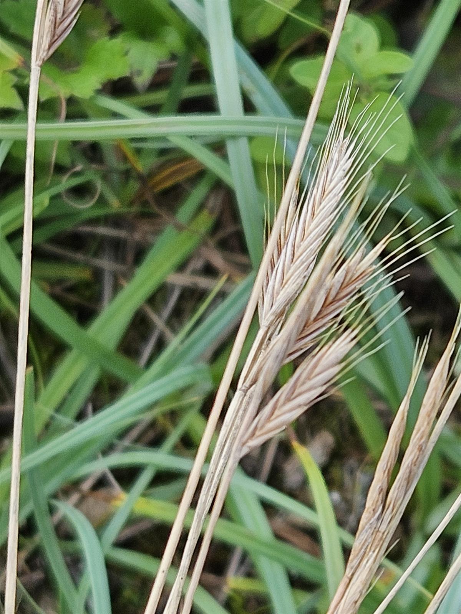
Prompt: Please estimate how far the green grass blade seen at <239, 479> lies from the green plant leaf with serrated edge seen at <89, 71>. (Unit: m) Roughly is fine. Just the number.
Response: 0.06

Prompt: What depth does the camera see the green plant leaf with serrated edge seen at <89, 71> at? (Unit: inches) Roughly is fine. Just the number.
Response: 5

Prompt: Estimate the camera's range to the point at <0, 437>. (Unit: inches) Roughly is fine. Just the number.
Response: 5

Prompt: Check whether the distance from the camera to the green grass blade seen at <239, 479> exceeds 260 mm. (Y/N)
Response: N.

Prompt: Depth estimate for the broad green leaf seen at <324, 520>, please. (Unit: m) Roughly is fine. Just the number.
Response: 0.12

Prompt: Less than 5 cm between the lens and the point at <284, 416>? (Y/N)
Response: N.

